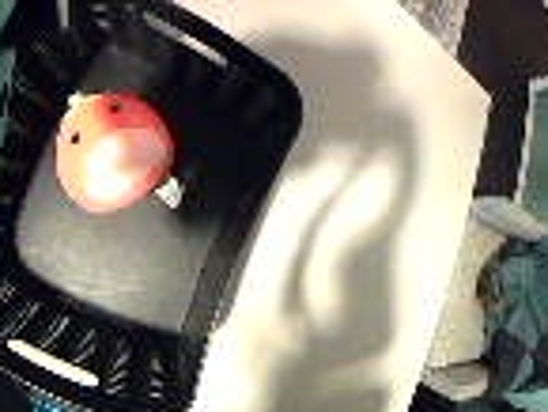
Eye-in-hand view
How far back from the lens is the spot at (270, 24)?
Approx. 40.0 cm
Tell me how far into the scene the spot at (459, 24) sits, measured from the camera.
Approx. 75.9 cm
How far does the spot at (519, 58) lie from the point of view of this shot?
Approx. 189.5 cm
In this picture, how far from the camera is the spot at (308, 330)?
Approx. 41.8 cm
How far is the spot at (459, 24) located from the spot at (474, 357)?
Approx. 142.3 cm
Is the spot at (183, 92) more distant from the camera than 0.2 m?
Yes
